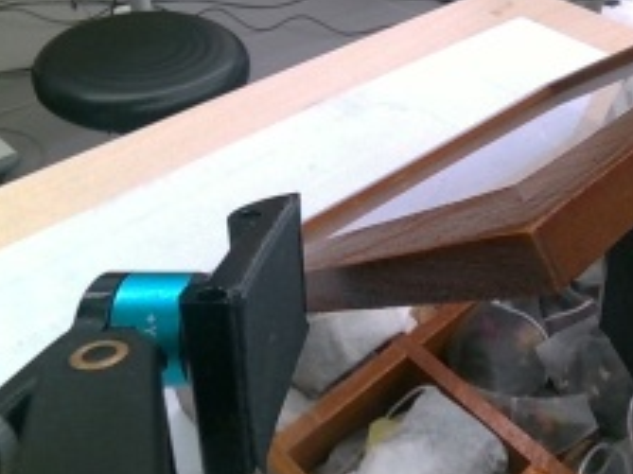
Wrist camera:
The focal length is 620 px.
pixel of the tea bags: column 415, row 472
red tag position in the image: red tag not found
closer: pixel column 200, row 378 or pixel column 273, row 109: pixel column 200, row 378
